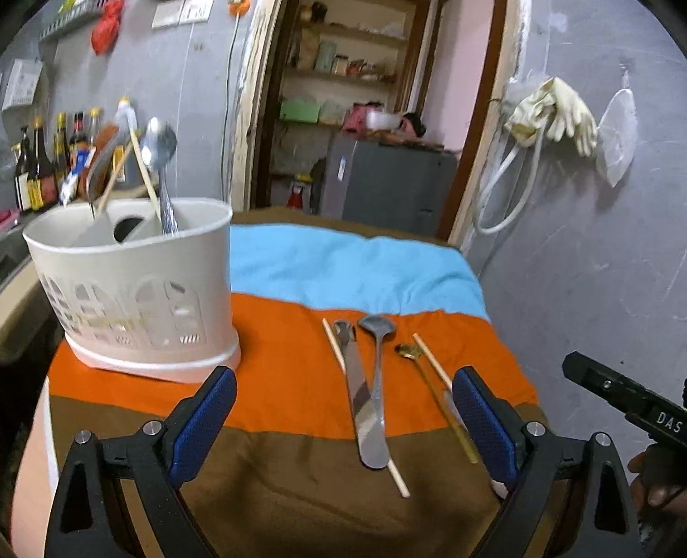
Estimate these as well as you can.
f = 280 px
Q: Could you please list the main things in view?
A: In view are a table with a cloth, spoons, chopsticks, a white utensil holder, bottles, rubber gloves, shelves and a grey cabinet.
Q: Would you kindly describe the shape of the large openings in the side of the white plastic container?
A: The large openings are arched, like small rounded-top windows.
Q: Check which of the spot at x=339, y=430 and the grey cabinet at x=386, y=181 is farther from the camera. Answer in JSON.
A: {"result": "grey cabinet at x=386, y=181"}
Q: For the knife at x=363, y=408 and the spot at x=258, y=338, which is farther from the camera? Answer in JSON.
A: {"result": "spot at x=258, y=338"}
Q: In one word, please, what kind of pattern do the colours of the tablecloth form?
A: Stripes
